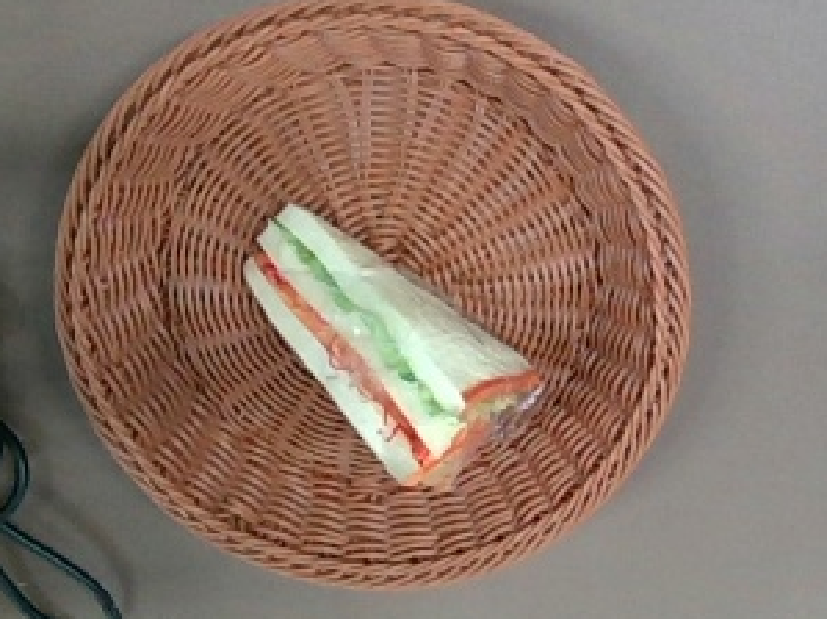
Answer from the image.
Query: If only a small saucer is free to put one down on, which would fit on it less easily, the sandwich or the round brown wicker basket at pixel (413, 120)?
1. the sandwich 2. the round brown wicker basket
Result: 2
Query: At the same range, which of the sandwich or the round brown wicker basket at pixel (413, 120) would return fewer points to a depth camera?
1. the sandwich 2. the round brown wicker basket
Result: 1
